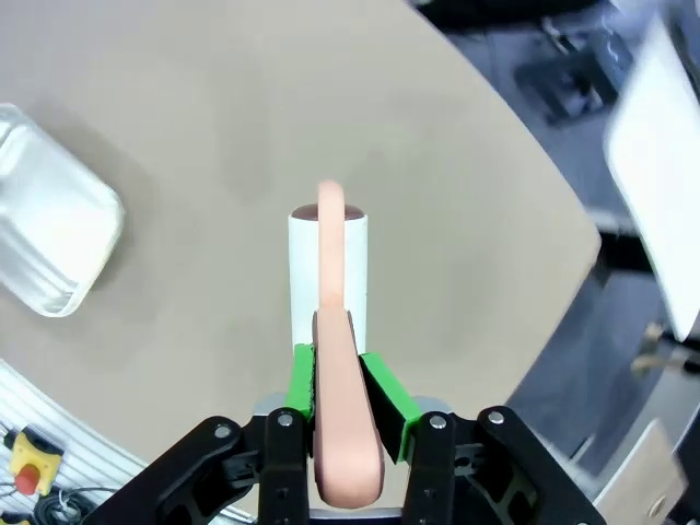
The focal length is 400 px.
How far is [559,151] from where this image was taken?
145.9 centimetres

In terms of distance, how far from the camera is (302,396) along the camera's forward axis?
118mm

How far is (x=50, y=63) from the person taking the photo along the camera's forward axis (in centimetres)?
27.5

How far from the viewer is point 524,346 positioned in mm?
502

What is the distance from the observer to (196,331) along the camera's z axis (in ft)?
1.21

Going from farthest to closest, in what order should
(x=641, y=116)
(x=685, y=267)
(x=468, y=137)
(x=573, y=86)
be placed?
1. (x=573, y=86)
2. (x=685, y=267)
3. (x=641, y=116)
4. (x=468, y=137)

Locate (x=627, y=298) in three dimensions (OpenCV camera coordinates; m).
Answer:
(1.528, 0.155, 1.816)

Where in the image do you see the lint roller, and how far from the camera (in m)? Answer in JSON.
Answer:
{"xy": [329, 275], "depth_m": 0.175}

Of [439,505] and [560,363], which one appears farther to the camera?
[560,363]

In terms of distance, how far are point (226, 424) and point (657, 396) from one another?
3.12 meters

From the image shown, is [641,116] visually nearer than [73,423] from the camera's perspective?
No

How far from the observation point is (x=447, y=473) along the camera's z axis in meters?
0.08

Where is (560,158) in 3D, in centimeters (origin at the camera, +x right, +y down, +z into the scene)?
(88.4, -47.3, 146.5)

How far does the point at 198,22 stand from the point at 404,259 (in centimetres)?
33.0

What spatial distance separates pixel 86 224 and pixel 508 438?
1.099ft

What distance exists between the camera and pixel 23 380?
0.43 metres

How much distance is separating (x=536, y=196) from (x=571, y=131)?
1.33m

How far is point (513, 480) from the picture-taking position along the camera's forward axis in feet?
0.29
